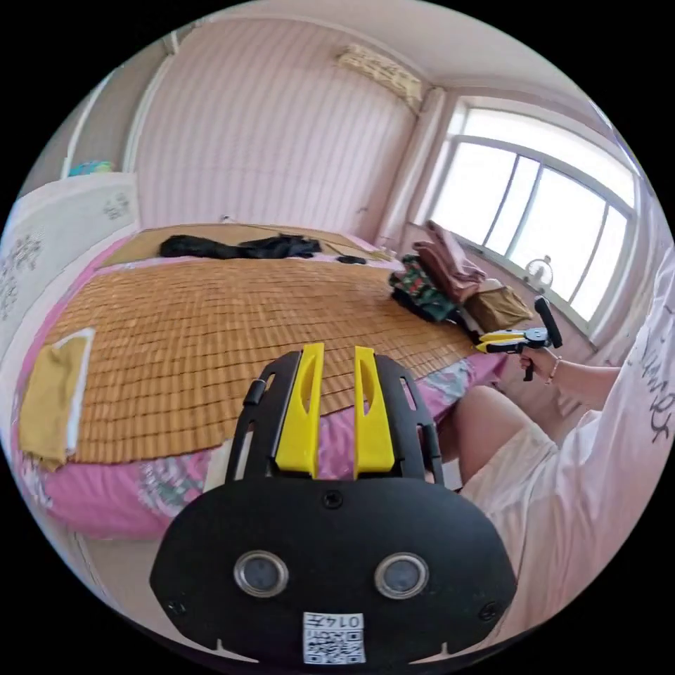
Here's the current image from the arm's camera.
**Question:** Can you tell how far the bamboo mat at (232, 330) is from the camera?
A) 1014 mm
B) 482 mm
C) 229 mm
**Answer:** B) 482 mm

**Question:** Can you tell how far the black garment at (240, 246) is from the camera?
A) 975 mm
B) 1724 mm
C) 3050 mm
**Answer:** A) 975 mm

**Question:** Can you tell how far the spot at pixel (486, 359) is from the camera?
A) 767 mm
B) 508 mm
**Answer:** A) 767 mm

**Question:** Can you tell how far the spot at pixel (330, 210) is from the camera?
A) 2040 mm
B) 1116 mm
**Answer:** A) 2040 mm

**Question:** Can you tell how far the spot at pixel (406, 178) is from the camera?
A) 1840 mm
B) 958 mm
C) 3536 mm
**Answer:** A) 1840 mm

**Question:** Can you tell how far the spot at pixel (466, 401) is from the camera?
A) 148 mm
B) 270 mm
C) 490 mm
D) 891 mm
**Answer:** C) 490 mm

